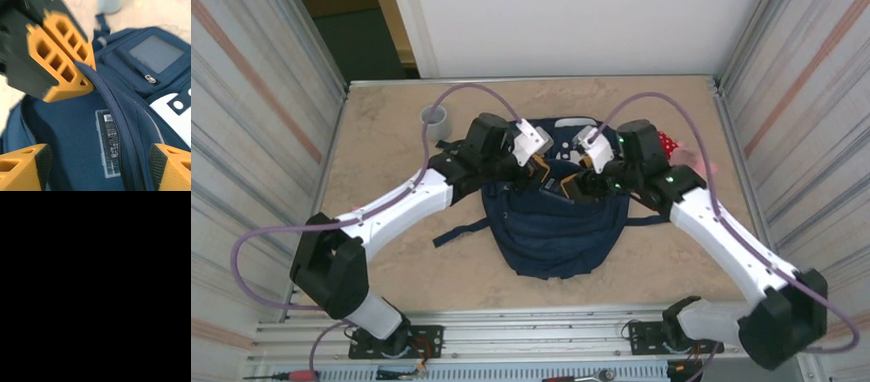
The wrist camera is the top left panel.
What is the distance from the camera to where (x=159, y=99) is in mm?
244

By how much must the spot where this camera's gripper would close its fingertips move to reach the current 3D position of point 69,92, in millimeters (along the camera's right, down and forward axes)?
(-22, -35, 22)

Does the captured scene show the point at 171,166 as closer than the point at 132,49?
Yes

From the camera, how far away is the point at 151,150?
0.088 m

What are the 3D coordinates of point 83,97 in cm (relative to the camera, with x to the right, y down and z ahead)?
(-1.9, 0.3, 24.2)

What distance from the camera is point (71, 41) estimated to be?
4.81 inches

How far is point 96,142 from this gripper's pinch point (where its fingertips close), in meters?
0.115

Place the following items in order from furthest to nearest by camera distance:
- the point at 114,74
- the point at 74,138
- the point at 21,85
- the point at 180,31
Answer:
the point at 180,31 > the point at 114,74 > the point at 74,138 > the point at 21,85

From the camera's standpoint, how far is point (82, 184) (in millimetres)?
181

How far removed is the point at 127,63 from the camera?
0.306m

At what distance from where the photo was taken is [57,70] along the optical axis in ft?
0.347

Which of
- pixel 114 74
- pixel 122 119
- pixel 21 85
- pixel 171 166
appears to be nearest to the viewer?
pixel 171 166

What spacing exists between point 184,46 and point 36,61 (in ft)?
0.997

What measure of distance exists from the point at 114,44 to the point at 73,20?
0.759 feet

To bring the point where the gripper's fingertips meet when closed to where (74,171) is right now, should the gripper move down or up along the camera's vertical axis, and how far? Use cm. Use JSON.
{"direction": "down", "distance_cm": 5.8}

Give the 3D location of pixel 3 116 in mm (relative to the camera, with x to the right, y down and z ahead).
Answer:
(-207, 48, 354)

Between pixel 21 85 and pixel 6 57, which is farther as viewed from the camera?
pixel 21 85

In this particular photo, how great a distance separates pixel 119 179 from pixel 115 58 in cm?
21.7

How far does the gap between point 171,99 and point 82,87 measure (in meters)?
0.179

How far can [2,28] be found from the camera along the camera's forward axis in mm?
89

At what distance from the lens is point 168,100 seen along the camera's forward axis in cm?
24.2

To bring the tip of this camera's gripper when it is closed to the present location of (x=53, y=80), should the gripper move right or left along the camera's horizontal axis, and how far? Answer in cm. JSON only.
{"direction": "left", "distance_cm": 3.0}

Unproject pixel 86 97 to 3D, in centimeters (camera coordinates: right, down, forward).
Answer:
(-1.4, 0.3, 24.2)

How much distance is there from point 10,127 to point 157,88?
0.234 meters

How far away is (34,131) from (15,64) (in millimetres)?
142

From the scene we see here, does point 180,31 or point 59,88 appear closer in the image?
point 59,88

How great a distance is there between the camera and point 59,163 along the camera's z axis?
0.195m
